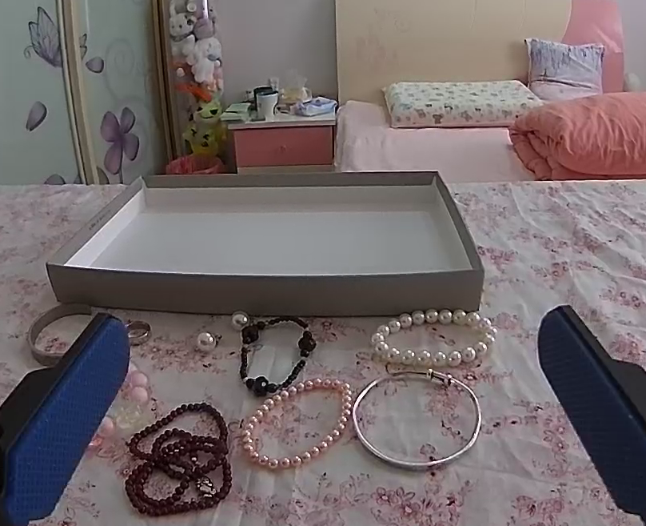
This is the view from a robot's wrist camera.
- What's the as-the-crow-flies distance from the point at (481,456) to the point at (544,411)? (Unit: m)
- 0.05 meters.
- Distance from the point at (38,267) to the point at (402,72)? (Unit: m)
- 2.05 meters.
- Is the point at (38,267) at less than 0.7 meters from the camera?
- Yes.
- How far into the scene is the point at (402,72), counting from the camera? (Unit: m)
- 2.14 meters.
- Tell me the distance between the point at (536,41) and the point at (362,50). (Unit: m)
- 0.83 meters.
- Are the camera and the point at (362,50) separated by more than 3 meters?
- No.
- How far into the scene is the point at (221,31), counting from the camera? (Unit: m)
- 2.16 meters.
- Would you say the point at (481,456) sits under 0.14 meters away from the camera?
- No.
